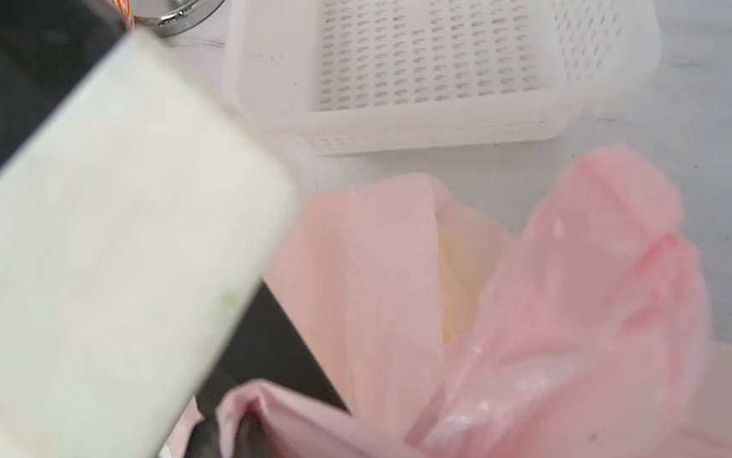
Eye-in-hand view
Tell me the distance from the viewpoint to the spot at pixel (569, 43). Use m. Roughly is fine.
Close to 0.46 m.

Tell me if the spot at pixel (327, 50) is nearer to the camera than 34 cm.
No.

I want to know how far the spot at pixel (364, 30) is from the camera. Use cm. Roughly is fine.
About 52 cm.

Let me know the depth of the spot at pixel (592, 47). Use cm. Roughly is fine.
The depth is 42 cm.

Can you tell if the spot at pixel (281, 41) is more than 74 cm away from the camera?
No.

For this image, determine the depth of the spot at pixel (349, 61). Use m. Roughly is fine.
Looks like 0.51 m.

